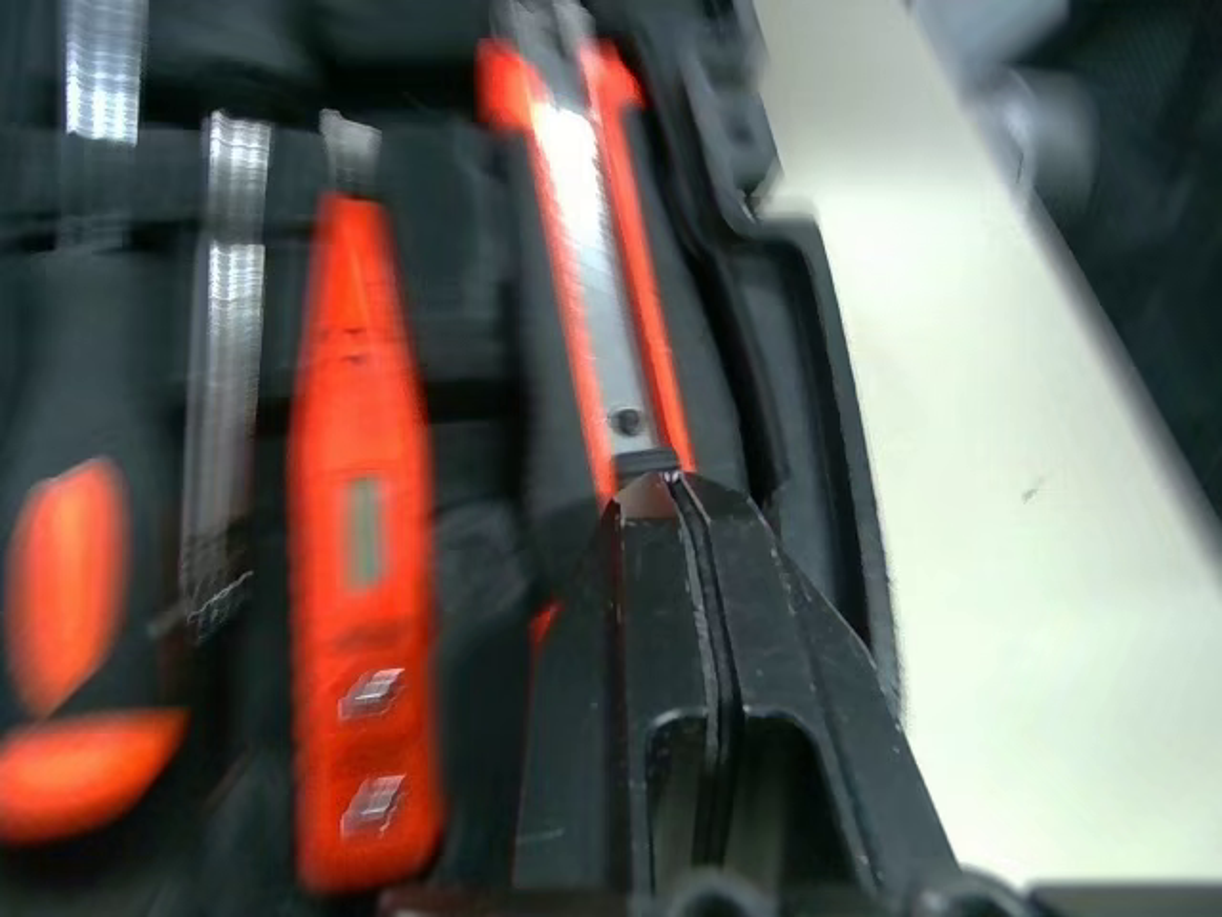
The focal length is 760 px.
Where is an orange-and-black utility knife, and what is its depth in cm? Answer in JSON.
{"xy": [363, 625], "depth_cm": 10.0}
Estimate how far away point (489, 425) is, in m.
0.118
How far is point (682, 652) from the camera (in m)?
0.063
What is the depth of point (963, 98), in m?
0.181
